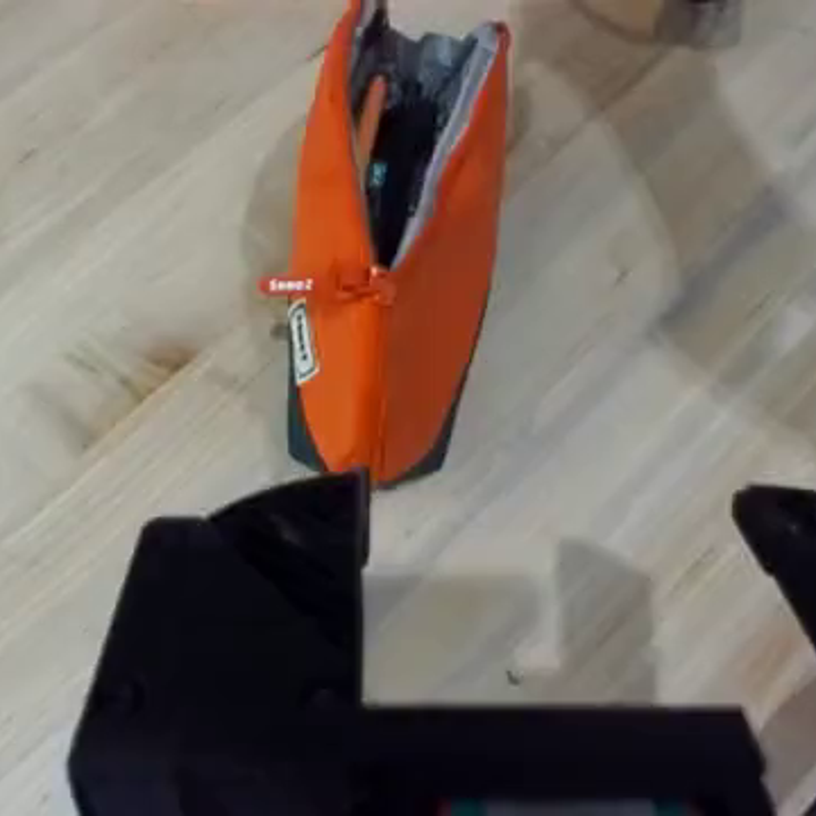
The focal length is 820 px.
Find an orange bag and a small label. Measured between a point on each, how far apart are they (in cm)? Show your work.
Orange bag: pixel (402, 168), depth ≈ 41.4 cm
Small label: pixel (300, 329), depth ≈ 38.0 cm
Difference across the image ≈ 9.7 cm
Depth difference = 41.4 − 38.0 = 3.4 cm
Total distance = √(difference across the image² + depth difference²) = √(9.7² + 3.4²) = 10.3 cm
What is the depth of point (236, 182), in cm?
44.6
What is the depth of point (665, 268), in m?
0.450
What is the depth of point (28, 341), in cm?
41.7
